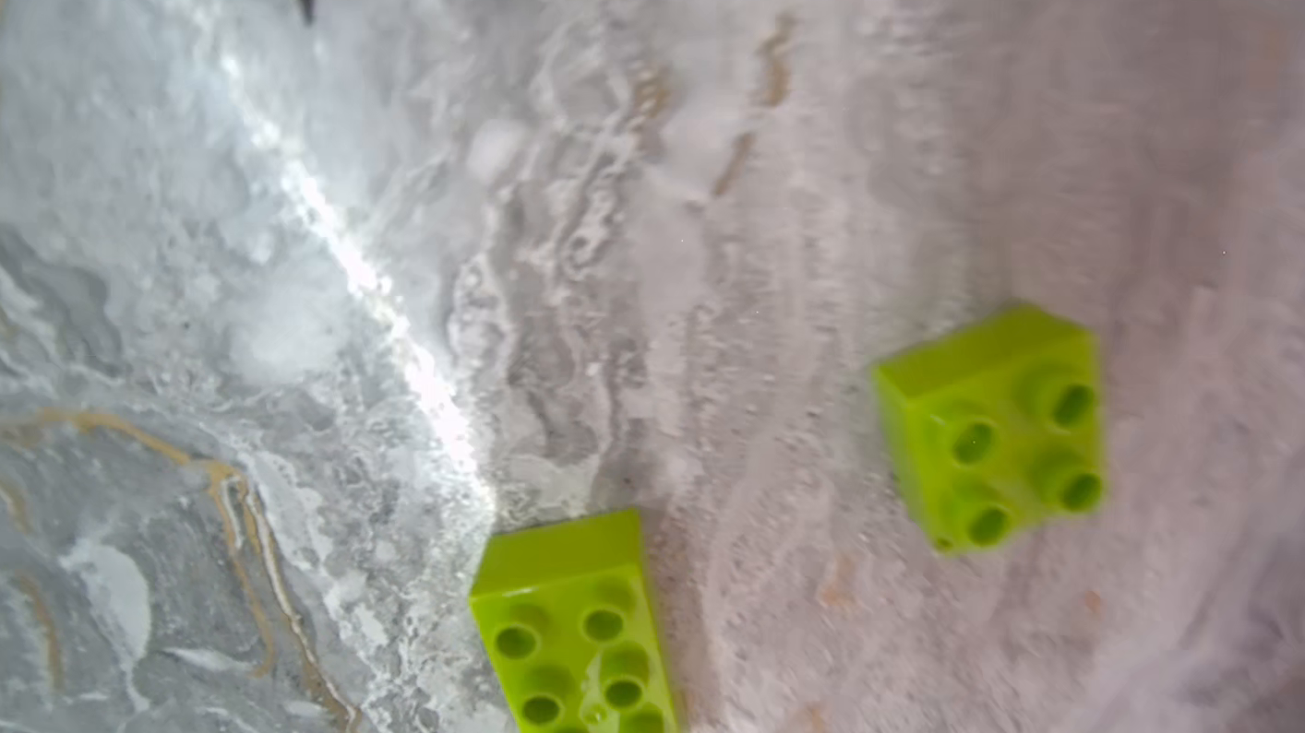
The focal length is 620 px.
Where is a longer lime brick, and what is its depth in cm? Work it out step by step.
Pixel: (560, 594)
Edges: (505, 694), (665, 661)
Apparent span = sqrt((665 - 505)^2 + (694 - 661)^2) = 163 px
Physical span: about 3.1 cm
Depth = focal length * physical span / apparent span = 620 * 3.1 / 163 = 11.8 cm
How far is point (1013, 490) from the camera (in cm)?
10.9
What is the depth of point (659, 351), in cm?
11.6
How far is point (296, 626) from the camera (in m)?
0.136
